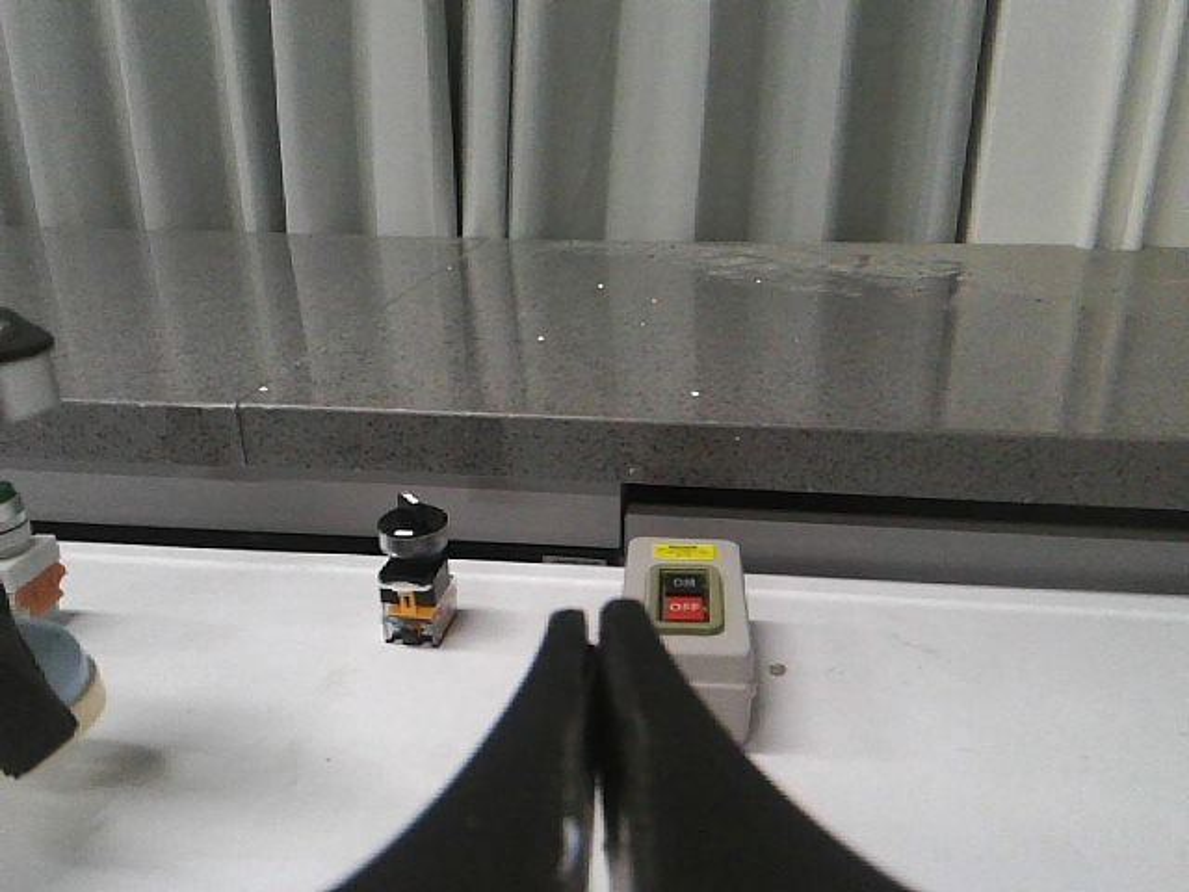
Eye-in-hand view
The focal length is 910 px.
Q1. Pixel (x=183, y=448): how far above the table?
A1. about 6.6cm

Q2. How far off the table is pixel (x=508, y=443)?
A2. about 7.7cm

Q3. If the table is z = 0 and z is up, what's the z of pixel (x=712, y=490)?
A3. about 4.7cm

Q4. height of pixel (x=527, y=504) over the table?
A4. about 3.4cm

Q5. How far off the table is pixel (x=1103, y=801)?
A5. about 0.0cm

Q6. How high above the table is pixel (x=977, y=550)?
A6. about 2.1cm

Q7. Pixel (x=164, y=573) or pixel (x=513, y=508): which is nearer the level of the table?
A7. pixel (x=164, y=573)

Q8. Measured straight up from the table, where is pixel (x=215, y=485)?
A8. about 3.7cm

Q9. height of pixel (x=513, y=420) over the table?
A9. about 9.2cm

